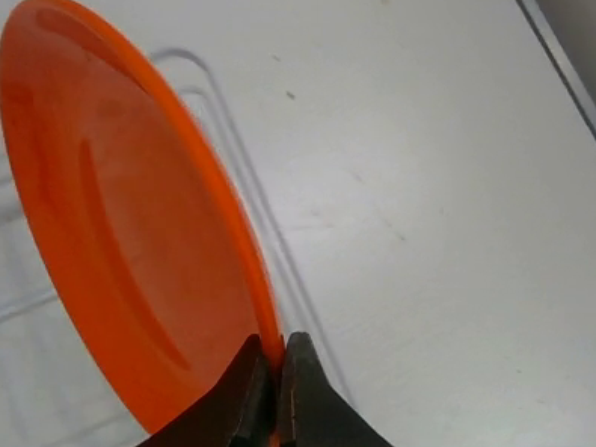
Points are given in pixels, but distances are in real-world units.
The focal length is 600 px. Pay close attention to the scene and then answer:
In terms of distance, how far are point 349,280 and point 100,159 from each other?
0.254 metres

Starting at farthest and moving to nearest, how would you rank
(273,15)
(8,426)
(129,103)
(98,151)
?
(273,15), (8,426), (98,151), (129,103)

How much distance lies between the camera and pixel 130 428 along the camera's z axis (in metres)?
0.385

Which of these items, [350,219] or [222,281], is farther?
[350,219]

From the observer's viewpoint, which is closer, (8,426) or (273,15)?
(8,426)

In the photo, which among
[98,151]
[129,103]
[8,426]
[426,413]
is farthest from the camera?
[426,413]

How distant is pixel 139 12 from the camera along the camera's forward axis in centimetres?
43.3

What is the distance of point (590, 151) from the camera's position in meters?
0.459

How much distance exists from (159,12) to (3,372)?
0.268 metres

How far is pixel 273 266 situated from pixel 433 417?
155 millimetres

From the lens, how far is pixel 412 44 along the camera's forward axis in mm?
456

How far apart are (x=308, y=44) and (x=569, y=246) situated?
0.245 meters

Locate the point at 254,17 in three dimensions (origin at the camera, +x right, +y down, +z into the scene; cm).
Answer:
(-3.2, -14.9, 44.4)

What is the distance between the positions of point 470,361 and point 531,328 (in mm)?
54

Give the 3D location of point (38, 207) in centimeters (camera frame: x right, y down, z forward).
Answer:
(-9.6, -0.6, 22.1)

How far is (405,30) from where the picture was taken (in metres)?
0.457

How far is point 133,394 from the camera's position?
21.9 centimetres

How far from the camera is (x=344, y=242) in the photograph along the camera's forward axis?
1.390 feet

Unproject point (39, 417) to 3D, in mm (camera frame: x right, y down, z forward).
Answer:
(-168, 126, 379)

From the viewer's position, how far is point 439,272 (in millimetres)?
428

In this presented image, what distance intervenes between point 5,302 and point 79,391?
76mm

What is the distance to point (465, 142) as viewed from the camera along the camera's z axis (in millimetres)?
448

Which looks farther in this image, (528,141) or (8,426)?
(528,141)
